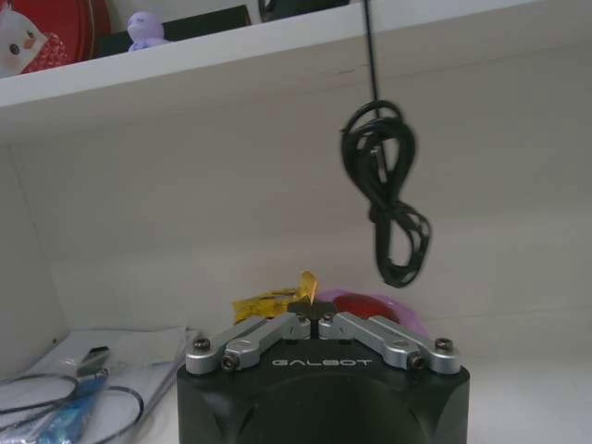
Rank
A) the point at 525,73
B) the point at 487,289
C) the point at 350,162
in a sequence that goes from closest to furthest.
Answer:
1. the point at 350,162
2. the point at 525,73
3. the point at 487,289

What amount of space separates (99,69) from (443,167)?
38.8 centimetres

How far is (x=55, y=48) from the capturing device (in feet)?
1.342

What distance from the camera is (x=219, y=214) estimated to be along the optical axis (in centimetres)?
51.1

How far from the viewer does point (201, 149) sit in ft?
1.610

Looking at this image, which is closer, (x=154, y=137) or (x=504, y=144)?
(x=504, y=144)

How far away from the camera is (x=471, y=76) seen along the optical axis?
0.427 meters

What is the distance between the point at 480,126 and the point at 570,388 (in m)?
0.300

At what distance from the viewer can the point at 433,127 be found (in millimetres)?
447

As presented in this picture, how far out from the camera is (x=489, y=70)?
0.423 m

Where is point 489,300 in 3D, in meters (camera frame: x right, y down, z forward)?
(0.273, 0.103, 0.496)

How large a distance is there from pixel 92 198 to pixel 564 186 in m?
0.635

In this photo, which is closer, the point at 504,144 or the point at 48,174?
the point at 504,144

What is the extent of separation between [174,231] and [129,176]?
0.101 meters

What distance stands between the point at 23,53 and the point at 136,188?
0.198 m

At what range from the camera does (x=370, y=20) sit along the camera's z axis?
0.719ft

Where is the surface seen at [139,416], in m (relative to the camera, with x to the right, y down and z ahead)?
(-0.161, 0.203, 0.382)

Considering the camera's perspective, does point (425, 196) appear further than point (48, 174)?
No

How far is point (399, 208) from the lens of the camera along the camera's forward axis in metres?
0.204

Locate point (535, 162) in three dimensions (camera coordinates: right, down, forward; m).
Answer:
(0.300, -0.078, 0.443)

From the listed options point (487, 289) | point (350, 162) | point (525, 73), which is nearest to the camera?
point (350, 162)

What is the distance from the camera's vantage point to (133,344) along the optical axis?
20.76 inches

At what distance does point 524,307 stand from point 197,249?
46.5 centimetres
